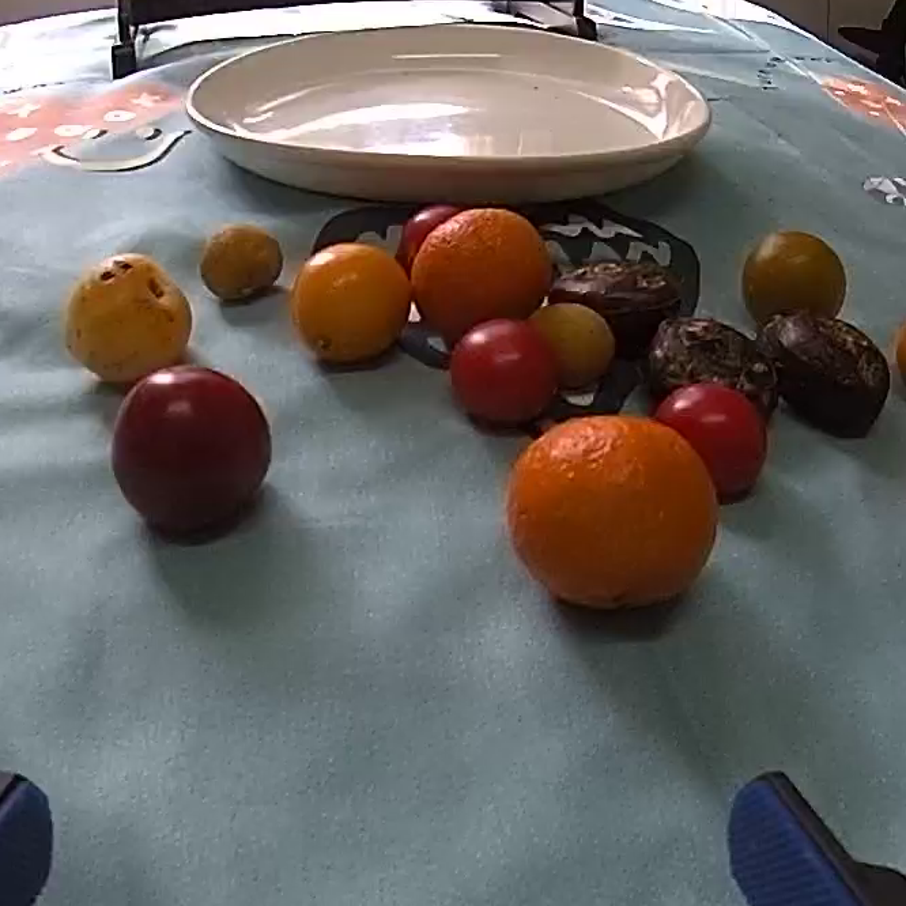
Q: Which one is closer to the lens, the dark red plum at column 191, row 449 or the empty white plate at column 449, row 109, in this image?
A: The dark red plum.
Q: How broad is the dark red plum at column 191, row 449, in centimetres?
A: 3.8 cm.
